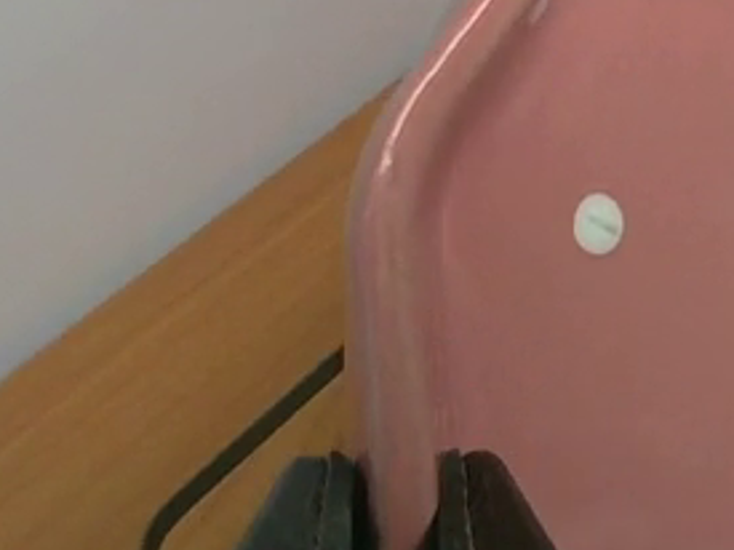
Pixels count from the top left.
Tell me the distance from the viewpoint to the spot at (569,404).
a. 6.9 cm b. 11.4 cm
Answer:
b
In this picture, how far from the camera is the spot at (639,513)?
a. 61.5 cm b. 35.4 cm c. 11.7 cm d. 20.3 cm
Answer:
c
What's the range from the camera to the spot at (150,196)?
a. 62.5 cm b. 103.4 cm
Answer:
a
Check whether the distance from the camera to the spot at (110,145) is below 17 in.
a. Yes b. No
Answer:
b
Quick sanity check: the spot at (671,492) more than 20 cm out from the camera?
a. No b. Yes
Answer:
a
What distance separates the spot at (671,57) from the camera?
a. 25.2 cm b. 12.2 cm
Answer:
b
